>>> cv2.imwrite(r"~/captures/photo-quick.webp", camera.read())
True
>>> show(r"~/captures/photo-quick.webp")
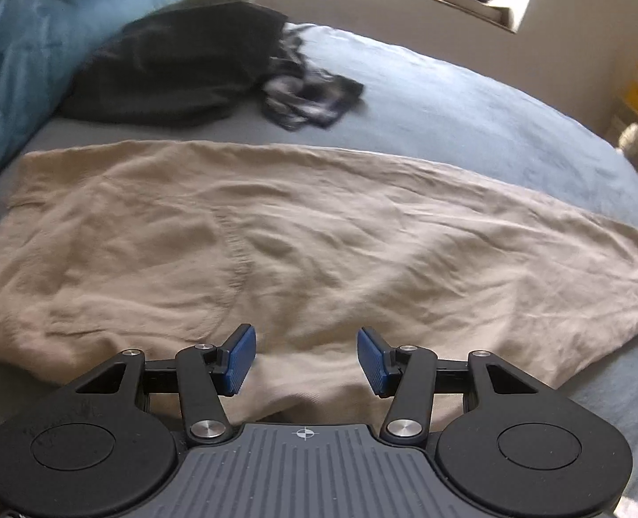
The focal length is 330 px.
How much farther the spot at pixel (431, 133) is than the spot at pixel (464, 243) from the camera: 5.4 inches.
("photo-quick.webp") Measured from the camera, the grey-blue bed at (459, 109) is 19.2 inches away.
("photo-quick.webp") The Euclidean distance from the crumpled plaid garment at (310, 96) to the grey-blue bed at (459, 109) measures 10.6 inches.
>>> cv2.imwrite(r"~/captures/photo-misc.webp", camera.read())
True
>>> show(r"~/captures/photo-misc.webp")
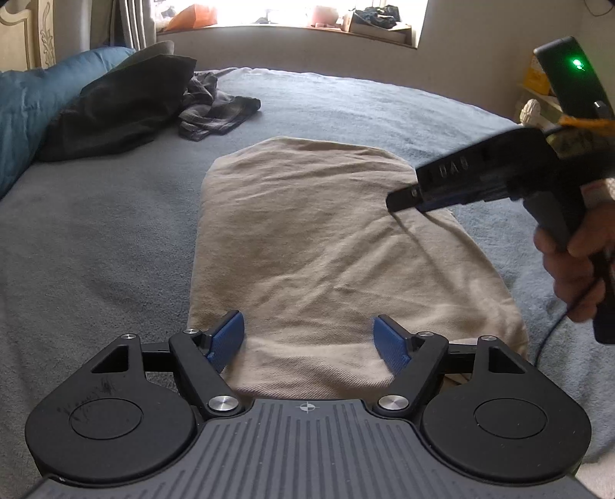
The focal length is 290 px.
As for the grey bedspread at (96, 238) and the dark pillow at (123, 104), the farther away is the dark pillow.
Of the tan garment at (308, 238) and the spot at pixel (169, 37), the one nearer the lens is the tan garment at (308, 238).
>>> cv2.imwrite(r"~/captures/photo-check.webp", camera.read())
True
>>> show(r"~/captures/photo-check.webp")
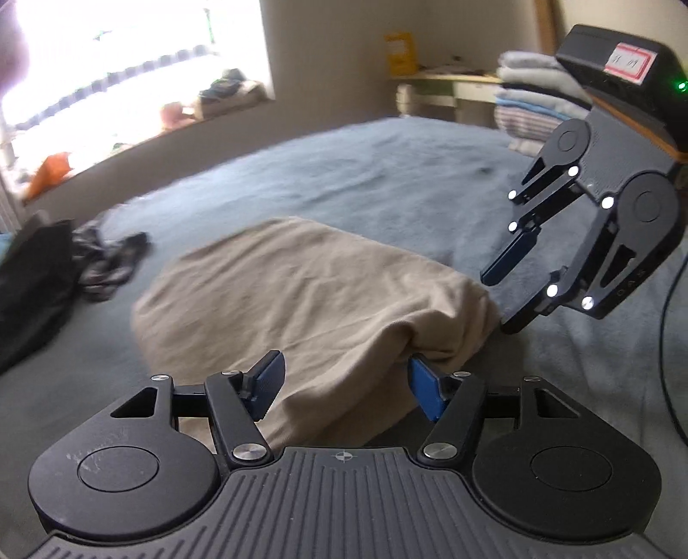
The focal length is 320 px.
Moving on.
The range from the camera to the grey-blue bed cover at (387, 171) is 22.0 inches.
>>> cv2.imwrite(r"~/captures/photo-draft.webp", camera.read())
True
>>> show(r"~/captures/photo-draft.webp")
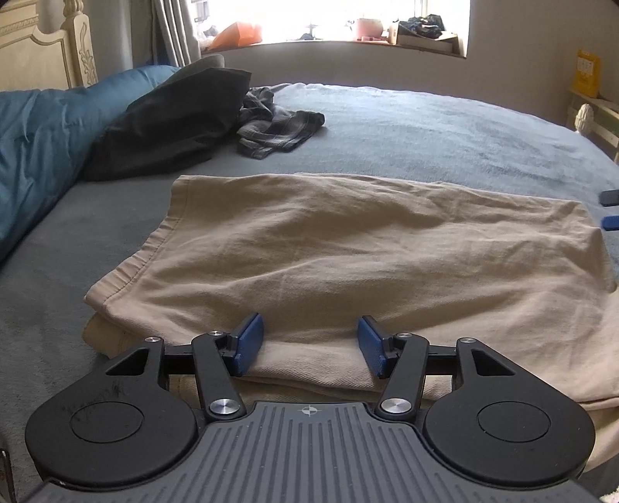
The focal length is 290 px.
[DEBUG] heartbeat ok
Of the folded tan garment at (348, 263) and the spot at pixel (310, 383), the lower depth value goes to the spot at pixel (310, 383).
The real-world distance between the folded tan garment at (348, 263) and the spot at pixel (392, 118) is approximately 16.6 inches.
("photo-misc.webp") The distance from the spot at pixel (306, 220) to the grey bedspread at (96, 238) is 8.0 inches.
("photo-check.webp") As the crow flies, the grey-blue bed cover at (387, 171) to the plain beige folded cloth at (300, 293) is 15.4 inches.
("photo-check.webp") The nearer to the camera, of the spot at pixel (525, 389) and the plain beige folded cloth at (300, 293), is the spot at pixel (525, 389).
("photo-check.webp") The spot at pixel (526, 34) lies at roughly 47.3 inches from the camera.
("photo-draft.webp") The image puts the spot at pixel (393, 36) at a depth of 48.1 inches.
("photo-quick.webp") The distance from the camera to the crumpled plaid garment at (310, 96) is 15.5 inches.
